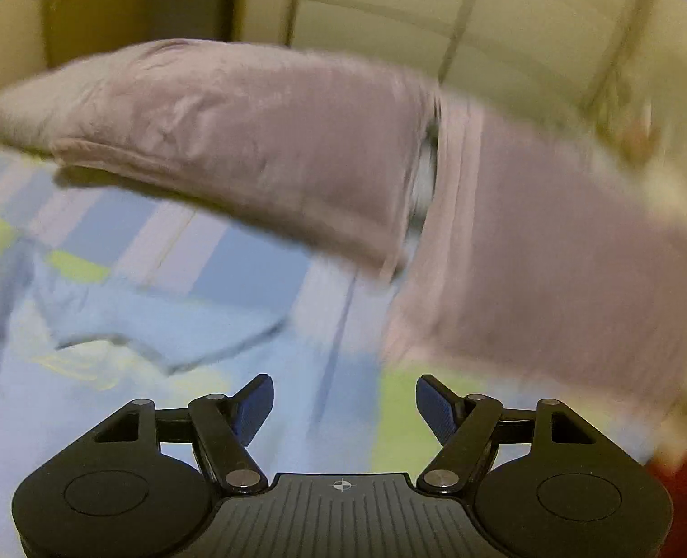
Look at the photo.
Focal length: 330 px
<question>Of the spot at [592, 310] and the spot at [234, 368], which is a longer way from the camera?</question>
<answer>The spot at [592, 310].</answer>
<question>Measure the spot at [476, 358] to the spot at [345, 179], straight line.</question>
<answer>Approx. 30.0 centimeters.</answer>
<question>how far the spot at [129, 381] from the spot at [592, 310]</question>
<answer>Approx. 61.8 centimeters.</answer>
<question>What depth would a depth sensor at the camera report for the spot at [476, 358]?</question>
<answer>Approx. 41.2 centimeters.</answer>
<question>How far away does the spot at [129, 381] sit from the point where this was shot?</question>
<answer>Approx. 28.7 centimeters.</answer>
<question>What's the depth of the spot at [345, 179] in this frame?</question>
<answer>Approx. 45.6 centimeters.</answer>
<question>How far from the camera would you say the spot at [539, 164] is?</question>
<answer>Approx. 44.8 centimeters.</answer>
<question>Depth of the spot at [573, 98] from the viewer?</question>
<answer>Approx. 131.5 centimeters.</answer>
